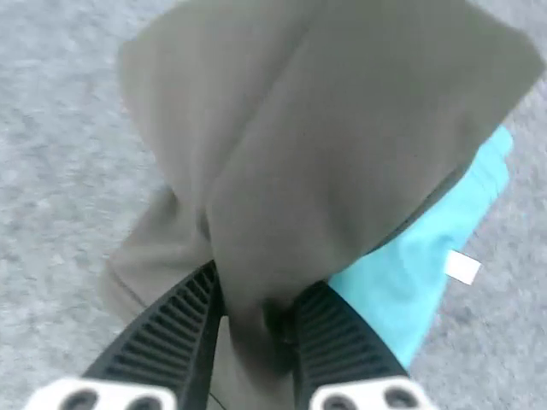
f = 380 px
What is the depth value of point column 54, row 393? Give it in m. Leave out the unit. 0.071
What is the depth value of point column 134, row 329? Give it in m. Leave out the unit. 0.093
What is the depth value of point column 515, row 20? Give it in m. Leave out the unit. 0.280
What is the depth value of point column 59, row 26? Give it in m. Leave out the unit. 0.261
